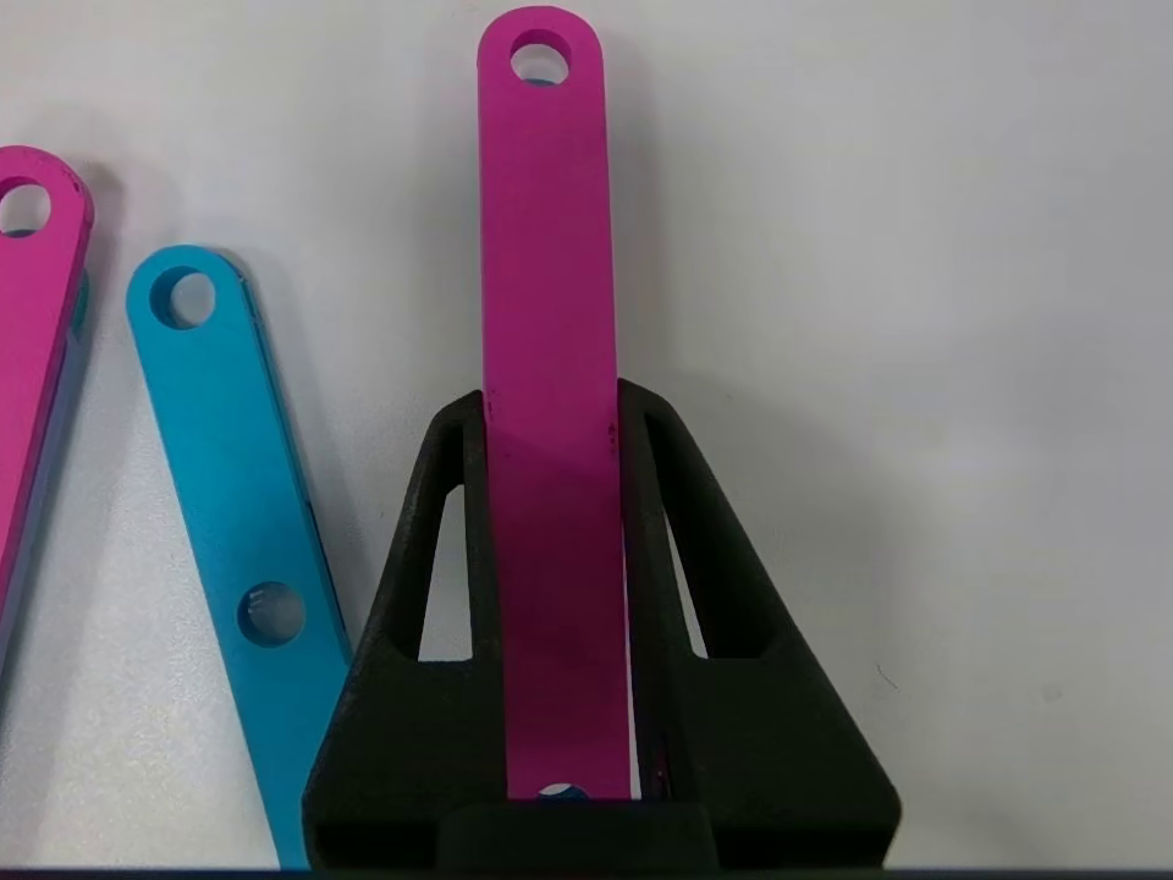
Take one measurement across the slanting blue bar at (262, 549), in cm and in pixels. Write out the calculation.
Physical size ≈ 1.9 cm
Edges: (196, 568), (319, 534)
Size in the image = √((319 − 196)² + (568 − 534)²) = 128 px
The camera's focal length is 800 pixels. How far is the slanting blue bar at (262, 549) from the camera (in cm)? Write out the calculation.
Depth = focal length × physical size ÷ size in the image = 800 × 1.9 ÷ 128 = 11.9 cm
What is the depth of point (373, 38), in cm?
13.6
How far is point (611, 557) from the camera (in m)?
0.117
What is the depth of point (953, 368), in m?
0.136
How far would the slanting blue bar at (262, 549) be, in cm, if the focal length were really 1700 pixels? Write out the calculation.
Depth = focal length × physical size ÷ size in the image = 1700 × 1.9 ÷ 128 = 25.2 cm
